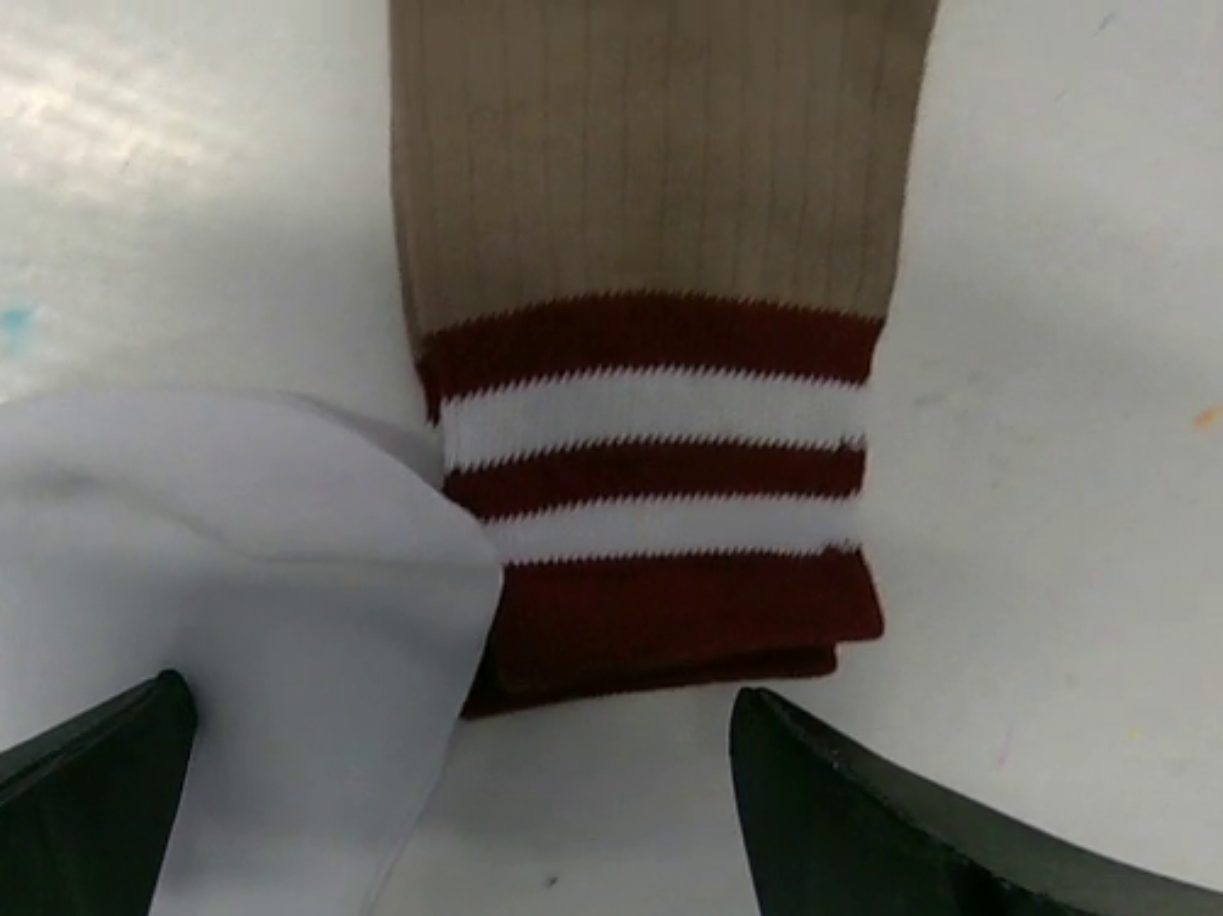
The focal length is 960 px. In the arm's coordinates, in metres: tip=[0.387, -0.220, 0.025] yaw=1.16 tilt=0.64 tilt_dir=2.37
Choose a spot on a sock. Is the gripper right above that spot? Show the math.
Sock: at (654, 193)
Going straight down, the gripper lands at: (445, 680)
Offset right in the image ≈ 0.029 m
Offset up in the image ≈ 0.076 m
Image right, in the arm's axes = (cos(yaw), sin(yaw)) = (cos(1.16), sin(1.16)) = (0.399, 0.917)
Image up, in the arm's axes = (-sin(yaw), cos(yaw)) = (-0.917, 0.399)
Move = offset right × image right + offset up × image up = 0.029 × (0.399, 0.917) + 0.076 × (-0.917, 0.399) = (-0.058, 0.057) m
Target = tip + move = (0.387, -0.220) + (-0.058, 0.057) = (0.329, -0.163) m
Distance to move = √((-0.058)² + 0.057²) = 0.081 m
Lined up (within 0.02 m)? 0.081 ≥ 0.02, so no
